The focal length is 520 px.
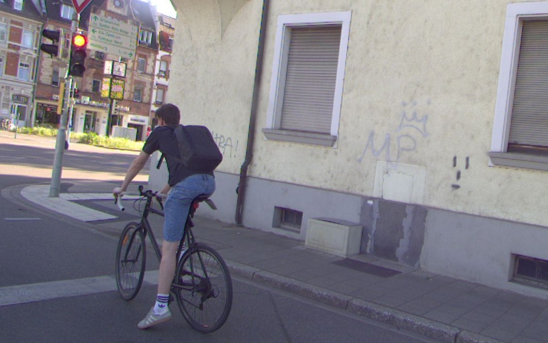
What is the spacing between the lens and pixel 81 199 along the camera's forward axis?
1108 centimetres

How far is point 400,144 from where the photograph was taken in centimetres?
733

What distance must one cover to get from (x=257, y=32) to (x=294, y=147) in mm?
2182

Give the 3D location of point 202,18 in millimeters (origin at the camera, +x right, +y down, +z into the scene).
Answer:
(-1295, -2789, 10090)

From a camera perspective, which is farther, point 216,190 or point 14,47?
point 14,47

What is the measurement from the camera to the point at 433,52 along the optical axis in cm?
701

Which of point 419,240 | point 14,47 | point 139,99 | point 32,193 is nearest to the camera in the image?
point 419,240

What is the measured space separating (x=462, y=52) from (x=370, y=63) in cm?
150

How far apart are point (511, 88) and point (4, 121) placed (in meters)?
54.8

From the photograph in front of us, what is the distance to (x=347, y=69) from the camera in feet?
26.3

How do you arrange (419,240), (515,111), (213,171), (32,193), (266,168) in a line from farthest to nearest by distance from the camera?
(32,193) > (266,168) > (419,240) > (515,111) > (213,171)

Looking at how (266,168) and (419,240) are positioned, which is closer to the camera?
(419,240)

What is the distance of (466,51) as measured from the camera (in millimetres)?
6717

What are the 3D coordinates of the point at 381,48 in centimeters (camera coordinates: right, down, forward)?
(161, -178, 758)

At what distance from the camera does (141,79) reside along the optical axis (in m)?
68.8

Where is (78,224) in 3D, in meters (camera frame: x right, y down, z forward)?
(-3.00, 0.79, 8.79)

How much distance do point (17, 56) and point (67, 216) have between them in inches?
2168

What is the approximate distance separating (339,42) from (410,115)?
6.15 ft

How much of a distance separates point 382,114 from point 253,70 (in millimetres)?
2821

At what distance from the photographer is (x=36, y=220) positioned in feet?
28.8

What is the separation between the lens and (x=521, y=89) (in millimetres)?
6349

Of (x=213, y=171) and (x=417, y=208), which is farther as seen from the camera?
(x=417, y=208)

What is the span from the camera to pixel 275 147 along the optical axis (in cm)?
893
